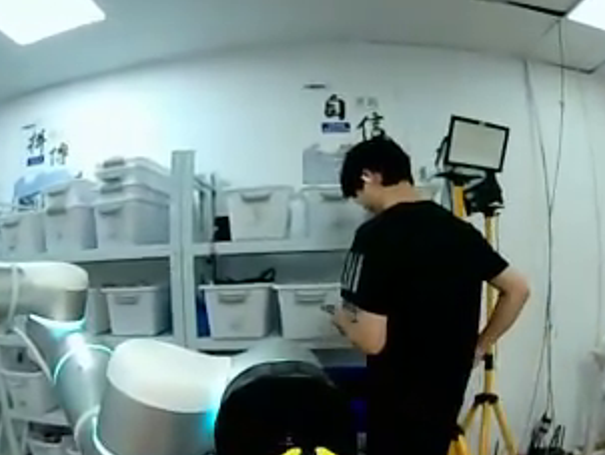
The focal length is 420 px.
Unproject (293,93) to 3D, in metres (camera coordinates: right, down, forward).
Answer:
(-0.055, -0.804, 2.437)

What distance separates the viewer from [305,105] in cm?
242.5

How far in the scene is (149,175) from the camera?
1946 millimetres

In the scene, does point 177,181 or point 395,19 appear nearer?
point 177,181

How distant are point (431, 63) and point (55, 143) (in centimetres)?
247.5

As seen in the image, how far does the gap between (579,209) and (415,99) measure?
126.3 centimetres

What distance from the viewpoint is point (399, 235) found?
107.8 cm

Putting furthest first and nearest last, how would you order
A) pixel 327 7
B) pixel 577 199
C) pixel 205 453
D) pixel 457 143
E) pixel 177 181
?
pixel 577 199 > pixel 327 7 > pixel 177 181 > pixel 457 143 > pixel 205 453

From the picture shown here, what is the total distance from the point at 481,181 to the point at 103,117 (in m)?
2.260

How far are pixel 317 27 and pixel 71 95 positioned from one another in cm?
168.3

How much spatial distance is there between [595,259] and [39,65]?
3.825 meters

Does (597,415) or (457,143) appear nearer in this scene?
(457,143)

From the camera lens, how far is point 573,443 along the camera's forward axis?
83.94 inches

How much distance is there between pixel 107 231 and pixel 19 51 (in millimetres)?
1425

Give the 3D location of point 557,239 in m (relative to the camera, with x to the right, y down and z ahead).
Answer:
(1.579, 0.016, 2.291)

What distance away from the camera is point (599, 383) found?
1.944 m

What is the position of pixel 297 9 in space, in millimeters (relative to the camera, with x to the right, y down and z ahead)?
(-32, -1204, 2097)

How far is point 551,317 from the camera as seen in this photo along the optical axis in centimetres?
223.0

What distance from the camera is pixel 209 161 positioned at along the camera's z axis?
241.0cm

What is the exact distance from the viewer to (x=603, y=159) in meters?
2.344

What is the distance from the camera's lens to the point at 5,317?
1.660ft

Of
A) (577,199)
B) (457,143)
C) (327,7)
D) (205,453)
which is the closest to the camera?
(205,453)

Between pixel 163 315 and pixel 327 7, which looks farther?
pixel 327 7
